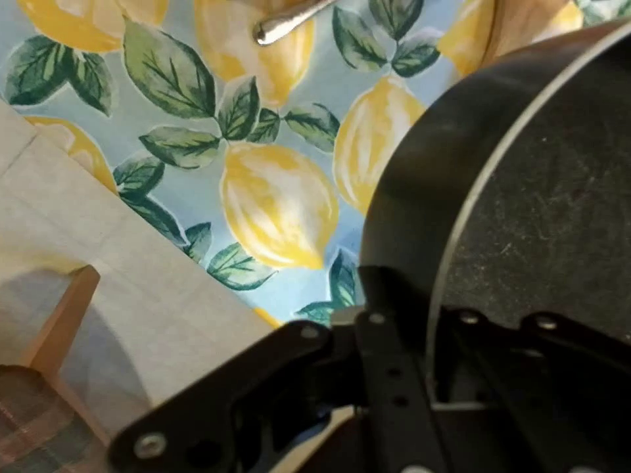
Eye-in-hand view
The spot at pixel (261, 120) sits 27.8 cm from the camera.
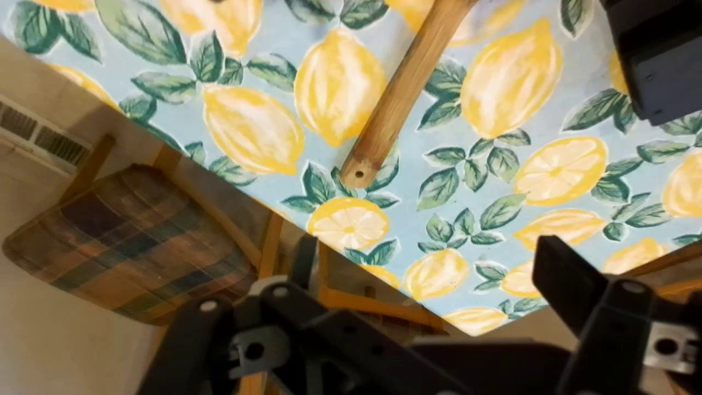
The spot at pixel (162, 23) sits 25.5 cm from the camera.
